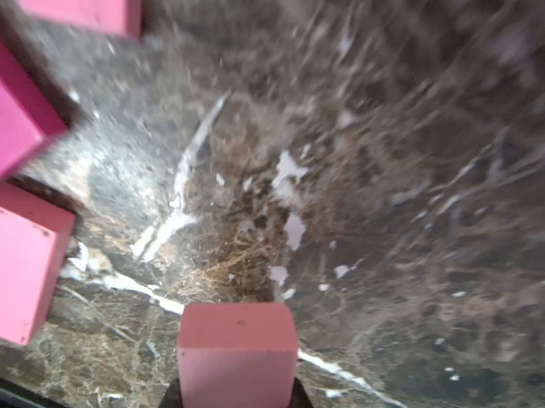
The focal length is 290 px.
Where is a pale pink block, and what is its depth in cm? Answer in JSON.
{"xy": [236, 340], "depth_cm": 6.9}
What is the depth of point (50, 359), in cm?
15.0
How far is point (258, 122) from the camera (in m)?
0.10
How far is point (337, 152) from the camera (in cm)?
10.4
